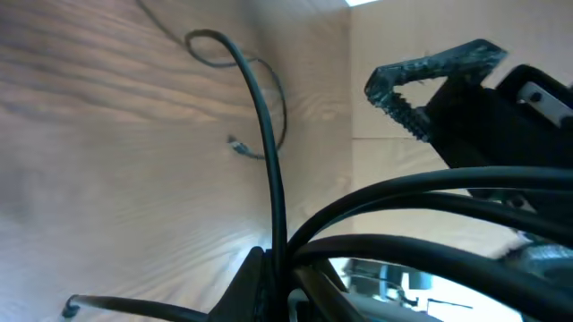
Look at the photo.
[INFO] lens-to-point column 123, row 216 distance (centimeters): 25.9
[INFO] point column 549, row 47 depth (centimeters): 69.6
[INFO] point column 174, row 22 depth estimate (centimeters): 30.3
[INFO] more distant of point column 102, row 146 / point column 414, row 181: point column 102, row 146
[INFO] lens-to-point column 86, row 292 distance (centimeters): 23.2
